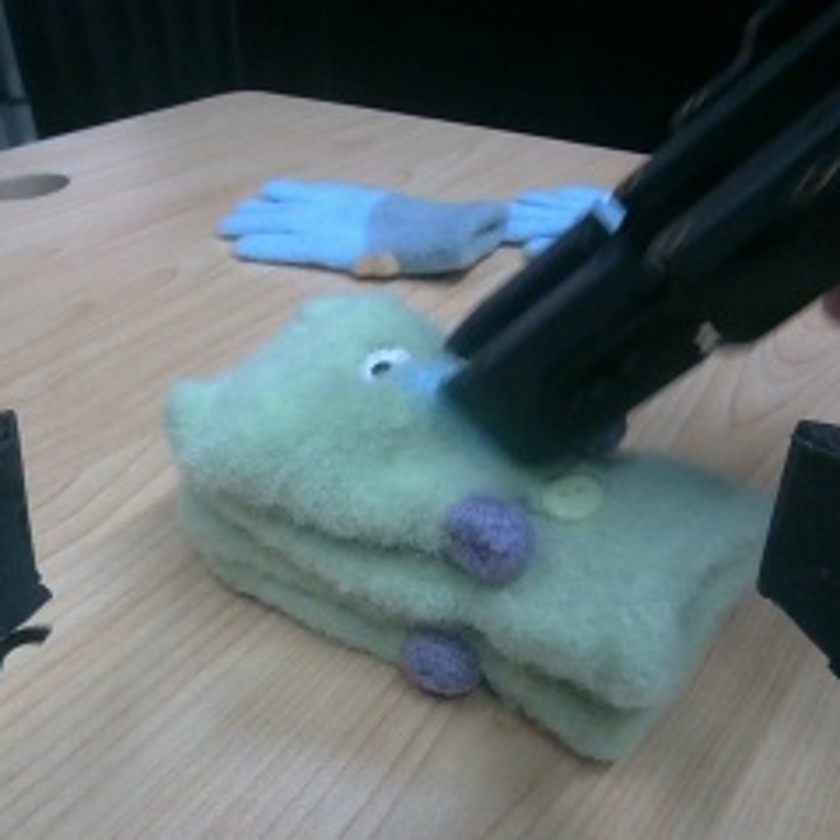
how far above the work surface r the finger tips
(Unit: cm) 6.0 cm
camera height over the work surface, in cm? 13.1 cm
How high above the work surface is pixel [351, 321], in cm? 5.4 cm
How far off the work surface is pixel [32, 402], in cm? 0.0 cm
